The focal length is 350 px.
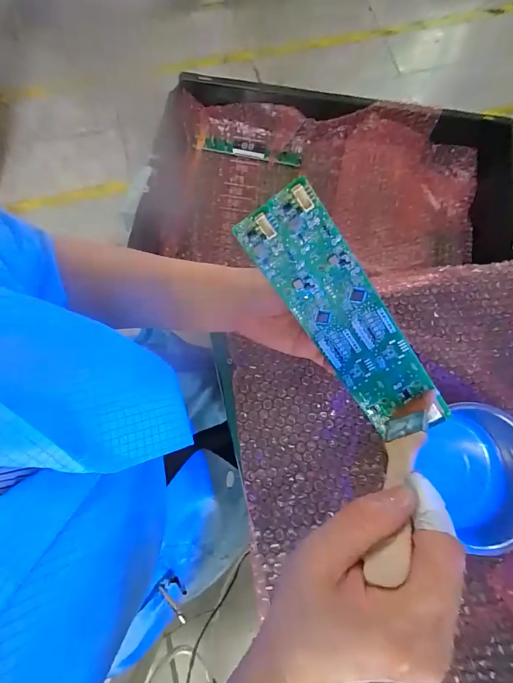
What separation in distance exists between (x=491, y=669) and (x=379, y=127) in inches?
29.35

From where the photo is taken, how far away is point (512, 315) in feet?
1.334

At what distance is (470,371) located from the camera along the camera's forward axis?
380 mm

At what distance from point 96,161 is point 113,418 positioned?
1.550 metres

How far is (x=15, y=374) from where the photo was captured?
0.181 metres

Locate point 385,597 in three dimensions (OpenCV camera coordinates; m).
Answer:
(0.053, 0.106, 0.145)

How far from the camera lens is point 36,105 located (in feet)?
4.913

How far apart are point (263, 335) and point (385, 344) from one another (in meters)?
0.103

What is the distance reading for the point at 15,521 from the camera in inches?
6.52

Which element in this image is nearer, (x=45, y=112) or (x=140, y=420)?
(x=140, y=420)

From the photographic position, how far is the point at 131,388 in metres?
0.226

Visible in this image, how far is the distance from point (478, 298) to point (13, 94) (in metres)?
1.978

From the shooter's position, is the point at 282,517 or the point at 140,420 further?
the point at 282,517

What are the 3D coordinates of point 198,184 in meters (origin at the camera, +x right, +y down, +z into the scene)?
(-0.108, -0.291, 0.648)

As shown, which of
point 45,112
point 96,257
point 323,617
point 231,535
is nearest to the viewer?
point 323,617

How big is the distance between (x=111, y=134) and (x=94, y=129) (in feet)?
0.353

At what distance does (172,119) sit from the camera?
0.664 m

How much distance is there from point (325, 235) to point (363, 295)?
45 mm

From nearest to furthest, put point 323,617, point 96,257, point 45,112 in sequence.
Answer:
point 323,617 → point 96,257 → point 45,112

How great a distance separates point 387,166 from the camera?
0.637m

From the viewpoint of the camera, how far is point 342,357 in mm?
243

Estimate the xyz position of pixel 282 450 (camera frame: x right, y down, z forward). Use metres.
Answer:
(0.028, 0.114, 0.366)

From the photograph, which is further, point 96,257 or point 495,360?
point 495,360
